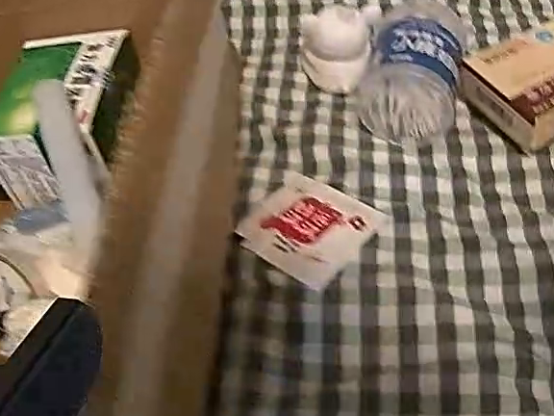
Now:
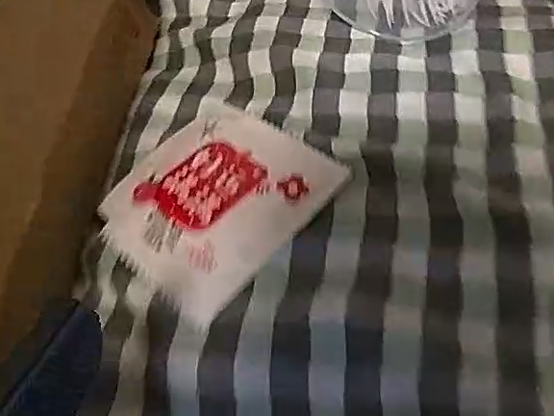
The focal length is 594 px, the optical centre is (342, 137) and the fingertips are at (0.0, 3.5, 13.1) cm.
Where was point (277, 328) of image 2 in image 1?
[362, 290]
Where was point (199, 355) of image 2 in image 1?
[320, 306]
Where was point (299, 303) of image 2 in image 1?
[370, 278]
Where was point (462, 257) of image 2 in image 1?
[446, 258]
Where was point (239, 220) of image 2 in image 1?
[331, 238]
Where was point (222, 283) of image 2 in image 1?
[328, 269]
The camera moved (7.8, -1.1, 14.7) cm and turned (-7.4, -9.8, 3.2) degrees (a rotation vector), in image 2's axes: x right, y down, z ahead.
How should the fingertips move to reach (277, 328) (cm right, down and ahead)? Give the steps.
In image 1: (362, 290)
Lens distortion: small
With the camera's turn undone = (362, 290) rotated by (7.4, 9.8, -3.2) degrees = (470, 208)
Shift in x = 470 - 277 = 193 px
Pixels from centre = 470 - 342 = 128 px
Depth = (focal length · move right - pixels from centre · move ahead) / shift = (594 · 7.8 - 128 · 14.7) / 193 = (4633.2 - 1881.6) / 193 = 2751.6 / 193 = 14.3 cm
Right of the camera ≈ -1.6 cm
Down from the camera ≈ 4.8 cm
Offset = (right, down, depth) - fingertips = (-1.6, 4.8, 14.3) - (0.0, 3.5, 13.1) = (-1.6, 1.3, 1.2) cm
Would the fingertips close on that exact spot? maybe
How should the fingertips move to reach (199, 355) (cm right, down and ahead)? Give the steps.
In image 1: (320, 306)
Lens distortion: significant, but it mostly cancels in the depth
With the camera's turn undone = (320, 306) rotated by (7.4, 9.8, -3.2) degrees = (429, 225)
Shift in x = 429 - 199 = 230 px
Pixels from centre = 429 - 342 = 87 px
Depth = (focal length · move right - pixels from centre · move ahead) / shift = (594 · 7.8 - 87 · 14.7) / 230 = (4633.2 - 1278.9) / 230 = 3354.3 / 230 = 14.6 cm
Right of the camera ≈ -3.8 cm
Down from the camera ≈ 5.7 cm
Offset = (right, down, depth) - fingertips = (-3.8, 5.7, 14.6) - (0.0, 3.5, 13.1) = (-3.8, 2.2, 1.5) cm
Would the fingertips close on that exact spot? no
